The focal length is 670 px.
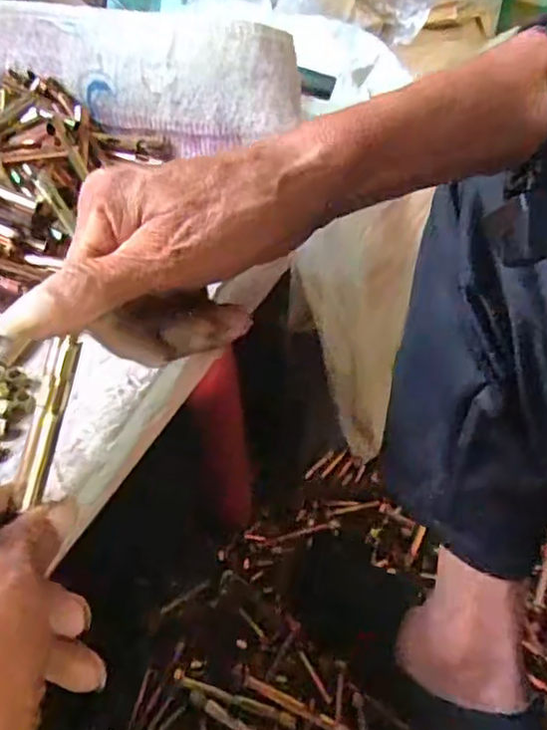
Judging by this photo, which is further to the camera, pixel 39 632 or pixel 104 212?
pixel 104 212

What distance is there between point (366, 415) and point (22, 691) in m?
0.660

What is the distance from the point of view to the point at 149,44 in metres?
0.567

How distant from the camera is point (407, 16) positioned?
3.057 feet

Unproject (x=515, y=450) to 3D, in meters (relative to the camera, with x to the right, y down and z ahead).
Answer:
(0.157, 0.055, 0.451)

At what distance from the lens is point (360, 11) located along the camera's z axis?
3.063ft

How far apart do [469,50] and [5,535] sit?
40.30 inches

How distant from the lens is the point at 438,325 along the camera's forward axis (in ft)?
1.502

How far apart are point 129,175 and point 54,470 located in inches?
7.90

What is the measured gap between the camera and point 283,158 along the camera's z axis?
0.858 feet

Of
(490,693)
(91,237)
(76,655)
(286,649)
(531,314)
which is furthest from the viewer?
(286,649)

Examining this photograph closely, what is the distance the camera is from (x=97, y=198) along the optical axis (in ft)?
0.837

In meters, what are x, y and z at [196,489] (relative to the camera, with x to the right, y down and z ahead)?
(-0.098, 0.156, 0.860)

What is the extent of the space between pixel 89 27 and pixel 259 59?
0.160 m

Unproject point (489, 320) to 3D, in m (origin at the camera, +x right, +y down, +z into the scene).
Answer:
(0.129, -0.028, 0.408)

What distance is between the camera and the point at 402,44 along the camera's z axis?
0.925 metres

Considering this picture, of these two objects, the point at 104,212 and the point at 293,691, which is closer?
the point at 104,212

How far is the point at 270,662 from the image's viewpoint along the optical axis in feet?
2.186

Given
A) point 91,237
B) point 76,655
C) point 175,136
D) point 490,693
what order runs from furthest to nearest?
point 175,136
point 490,693
point 91,237
point 76,655

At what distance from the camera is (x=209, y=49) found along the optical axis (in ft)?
1.868

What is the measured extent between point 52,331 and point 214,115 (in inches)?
15.70

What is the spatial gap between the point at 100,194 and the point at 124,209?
1.2 cm

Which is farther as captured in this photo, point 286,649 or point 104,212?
point 286,649
